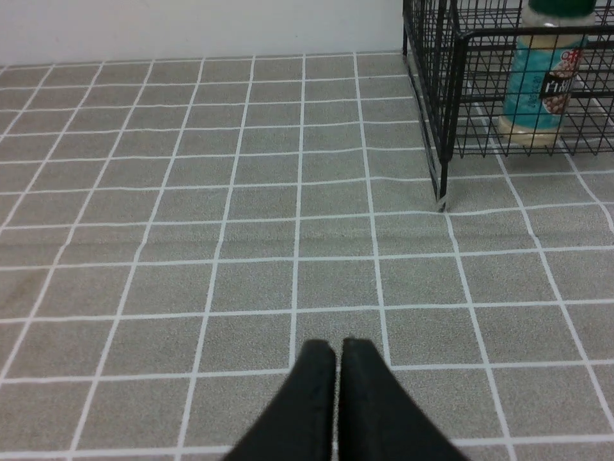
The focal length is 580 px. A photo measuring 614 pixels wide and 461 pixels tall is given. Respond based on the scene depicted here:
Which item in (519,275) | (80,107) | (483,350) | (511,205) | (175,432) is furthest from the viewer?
(80,107)

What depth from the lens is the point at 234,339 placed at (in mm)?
301

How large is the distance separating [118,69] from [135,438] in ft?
1.283

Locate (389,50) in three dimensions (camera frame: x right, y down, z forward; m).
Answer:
(0.079, -0.172, 0.553)

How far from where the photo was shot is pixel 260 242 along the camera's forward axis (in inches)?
14.09

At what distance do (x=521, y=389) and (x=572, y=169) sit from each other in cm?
19.1

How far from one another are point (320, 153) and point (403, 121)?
7.6 centimetres

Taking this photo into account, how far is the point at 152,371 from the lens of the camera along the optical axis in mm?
290

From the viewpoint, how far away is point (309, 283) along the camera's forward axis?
0.329m

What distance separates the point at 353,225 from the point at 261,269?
0.067m

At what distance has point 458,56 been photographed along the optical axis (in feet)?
0.990

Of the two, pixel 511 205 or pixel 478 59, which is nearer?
pixel 511 205

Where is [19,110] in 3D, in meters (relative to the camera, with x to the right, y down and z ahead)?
(-0.242, -0.101, 0.500)

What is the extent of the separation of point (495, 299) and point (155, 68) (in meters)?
0.389

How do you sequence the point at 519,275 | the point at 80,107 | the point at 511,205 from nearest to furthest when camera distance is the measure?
the point at 519,275
the point at 511,205
the point at 80,107

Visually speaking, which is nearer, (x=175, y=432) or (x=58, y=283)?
(x=175, y=432)

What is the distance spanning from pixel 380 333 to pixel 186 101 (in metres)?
0.295

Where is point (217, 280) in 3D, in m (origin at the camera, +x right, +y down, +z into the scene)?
(-0.052, 0.029, 0.335)

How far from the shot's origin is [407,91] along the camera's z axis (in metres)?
0.492

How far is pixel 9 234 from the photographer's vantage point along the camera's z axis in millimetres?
377

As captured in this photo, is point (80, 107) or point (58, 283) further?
point (80, 107)

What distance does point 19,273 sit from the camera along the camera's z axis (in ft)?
1.144

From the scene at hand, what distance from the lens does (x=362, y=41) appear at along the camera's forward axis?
54.8 centimetres
